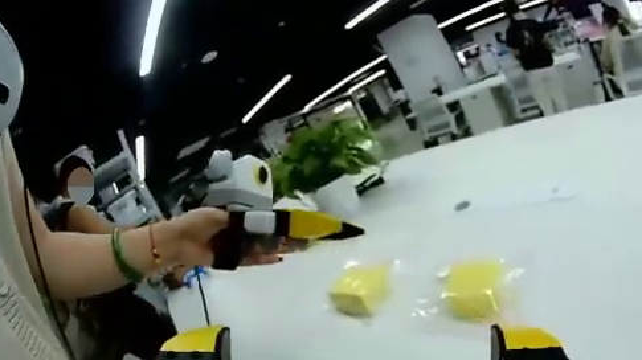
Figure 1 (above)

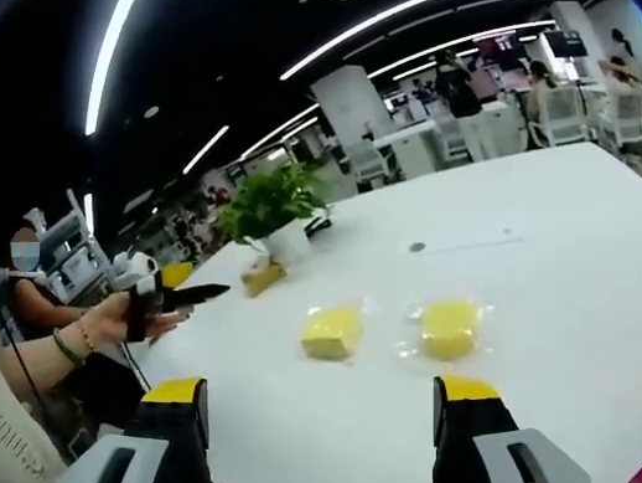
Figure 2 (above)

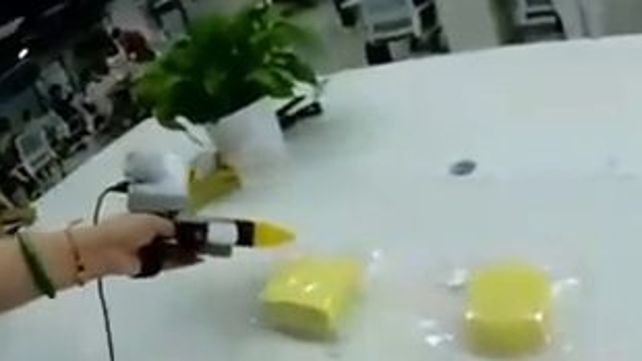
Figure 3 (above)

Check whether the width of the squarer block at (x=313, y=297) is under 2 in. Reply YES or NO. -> NO
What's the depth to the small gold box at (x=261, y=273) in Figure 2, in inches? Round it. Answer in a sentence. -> The photo places the small gold box at (x=261, y=273) in Figure 2 at a depth of 31 in.
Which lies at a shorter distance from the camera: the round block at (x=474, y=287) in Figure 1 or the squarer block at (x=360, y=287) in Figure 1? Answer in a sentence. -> Measured from the camera, the closer of the round block at (x=474, y=287) in Figure 1 and the squarer block at (x=360, y=287) in Figure 1 is the round block.
